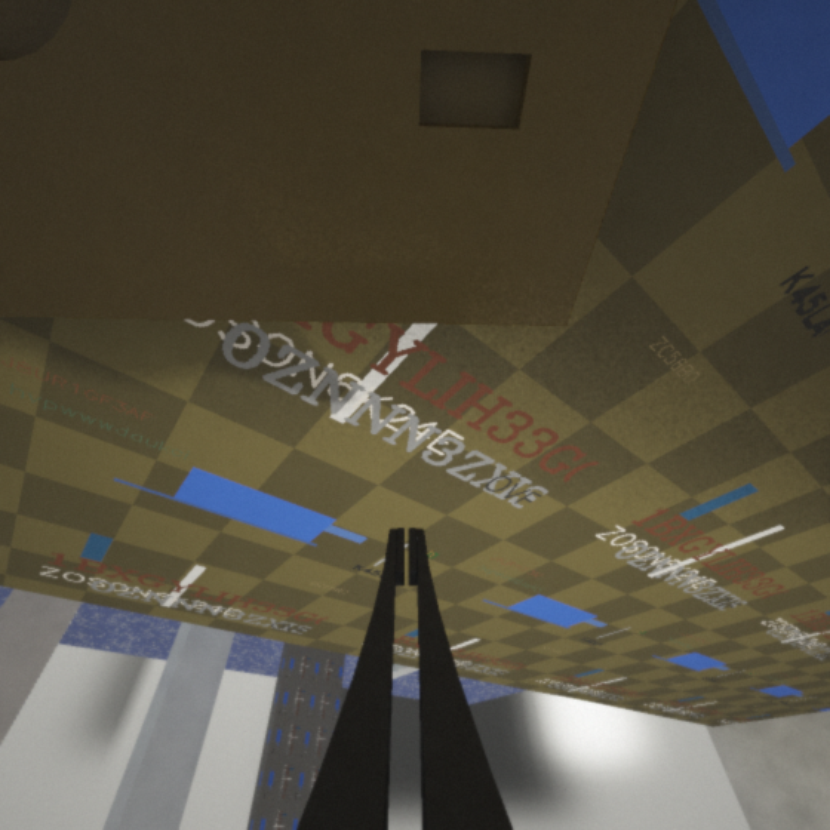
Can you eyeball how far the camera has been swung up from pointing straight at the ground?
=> 44°
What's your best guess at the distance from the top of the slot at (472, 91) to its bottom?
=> 0.4 centimetres
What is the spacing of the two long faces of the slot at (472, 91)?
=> 1.1 centimetres
